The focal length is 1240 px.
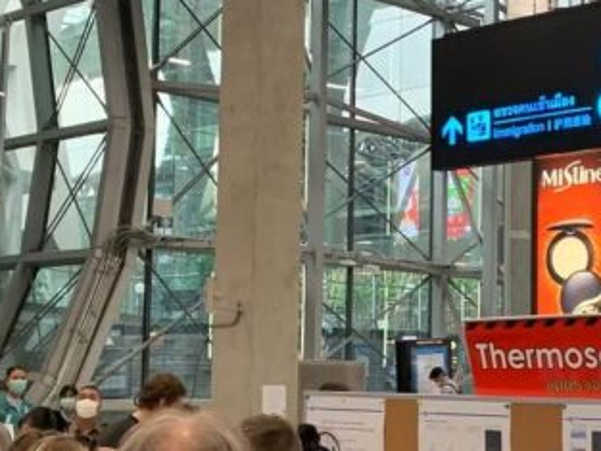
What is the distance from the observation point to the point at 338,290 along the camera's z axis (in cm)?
1717

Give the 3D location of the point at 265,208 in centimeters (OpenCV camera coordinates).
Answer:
(-27, -14, 990)

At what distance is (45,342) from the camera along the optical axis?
15492 millimetres

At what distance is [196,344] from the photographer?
52.9 ft

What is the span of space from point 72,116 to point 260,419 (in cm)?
1360

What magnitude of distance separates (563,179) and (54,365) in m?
6.26

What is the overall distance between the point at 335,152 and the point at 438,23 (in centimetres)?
271

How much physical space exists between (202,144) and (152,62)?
48.7 inches

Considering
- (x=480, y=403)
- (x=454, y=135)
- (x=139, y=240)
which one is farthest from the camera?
(x=139, y=240)

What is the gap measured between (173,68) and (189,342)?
139 inches

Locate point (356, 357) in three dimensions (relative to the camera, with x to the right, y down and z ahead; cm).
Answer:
(79, 186, 1731)

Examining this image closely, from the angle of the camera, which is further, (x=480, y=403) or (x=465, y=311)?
(x=465, y=311)

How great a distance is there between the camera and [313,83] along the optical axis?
1639 centimetres

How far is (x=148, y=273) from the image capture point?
1566 cm

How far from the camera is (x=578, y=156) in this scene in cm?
1162

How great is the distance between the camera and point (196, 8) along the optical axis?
53.8 feet

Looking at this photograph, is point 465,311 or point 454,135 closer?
point 454,135

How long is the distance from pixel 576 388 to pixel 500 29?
3801mm

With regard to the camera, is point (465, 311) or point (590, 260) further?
point (465, 311)

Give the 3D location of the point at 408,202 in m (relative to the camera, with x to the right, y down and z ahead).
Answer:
(1.56, -0.33, 17.77)

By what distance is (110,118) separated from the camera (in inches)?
598

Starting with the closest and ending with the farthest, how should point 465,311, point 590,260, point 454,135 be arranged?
point 454,135, point 590,260, point 465,311

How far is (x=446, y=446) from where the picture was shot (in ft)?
17.8
